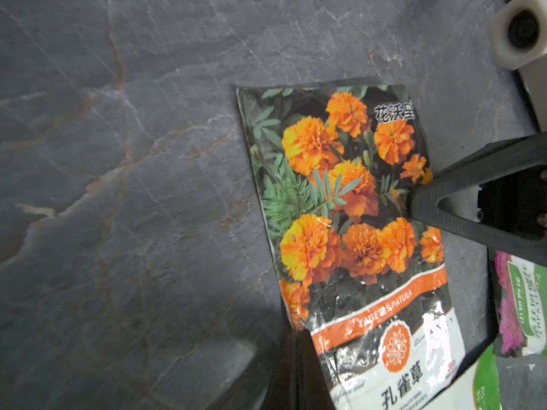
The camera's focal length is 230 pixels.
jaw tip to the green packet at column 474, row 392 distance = 0.165 m
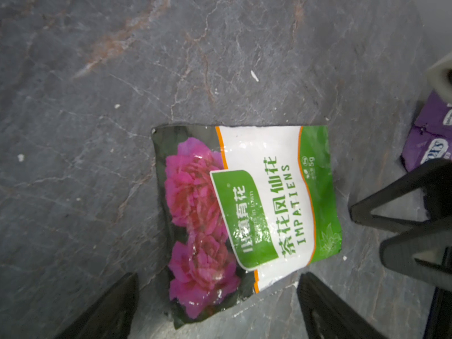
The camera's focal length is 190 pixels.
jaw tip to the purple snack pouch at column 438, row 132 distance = 0.319 m
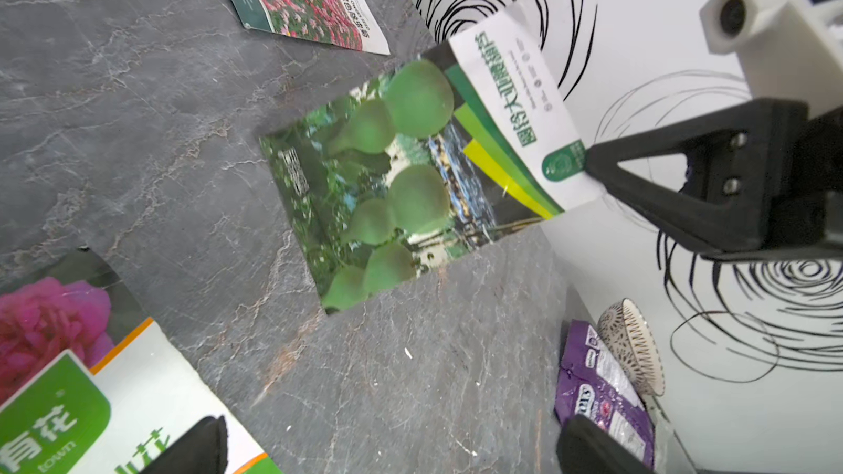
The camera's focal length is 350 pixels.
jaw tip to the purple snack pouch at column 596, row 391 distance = 0.392 m
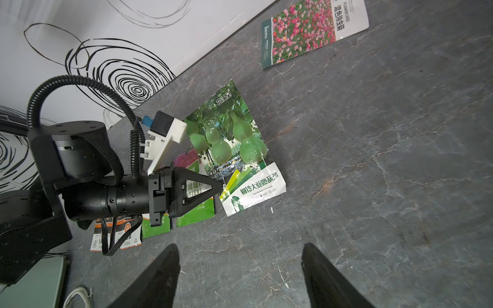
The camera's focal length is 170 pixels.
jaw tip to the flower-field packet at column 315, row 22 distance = 0.362 m
